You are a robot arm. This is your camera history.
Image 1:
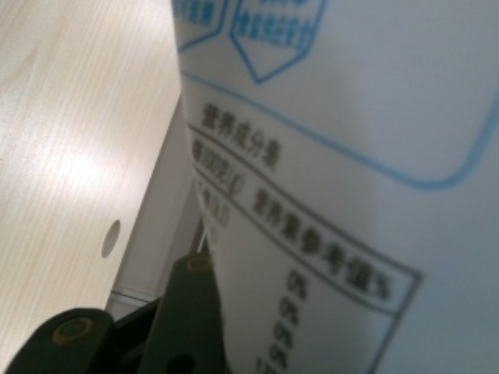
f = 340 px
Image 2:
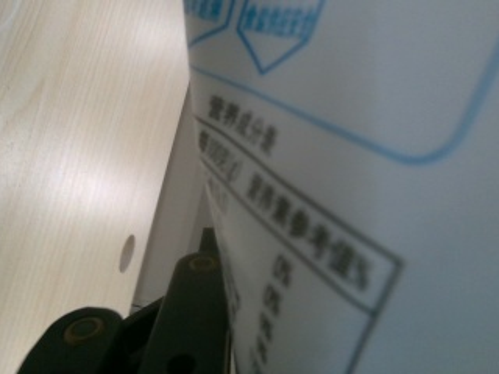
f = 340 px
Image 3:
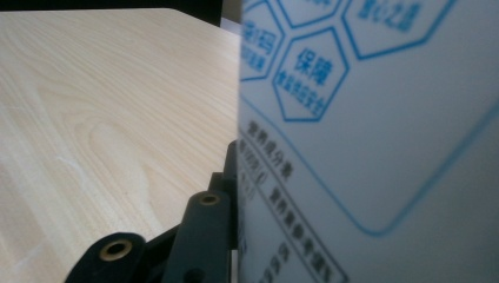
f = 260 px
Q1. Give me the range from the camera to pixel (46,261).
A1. 0.13 metres

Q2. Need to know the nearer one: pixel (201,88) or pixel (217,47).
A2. pixel (201,88)

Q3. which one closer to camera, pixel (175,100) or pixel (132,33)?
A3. pixel (175,100)

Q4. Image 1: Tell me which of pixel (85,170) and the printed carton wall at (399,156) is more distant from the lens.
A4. pixel (85,170)

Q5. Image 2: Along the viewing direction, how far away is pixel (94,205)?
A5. 0.30 metres

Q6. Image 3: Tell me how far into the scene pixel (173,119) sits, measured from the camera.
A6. 0.25 metres

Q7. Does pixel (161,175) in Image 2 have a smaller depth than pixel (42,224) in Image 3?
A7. nope

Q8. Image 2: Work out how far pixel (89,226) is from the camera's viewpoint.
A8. 0.30 metres

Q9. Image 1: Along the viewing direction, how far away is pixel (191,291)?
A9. 0.08 metres

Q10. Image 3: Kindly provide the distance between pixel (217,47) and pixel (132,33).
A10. 0.14 metres

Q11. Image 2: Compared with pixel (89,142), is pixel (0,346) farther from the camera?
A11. nope

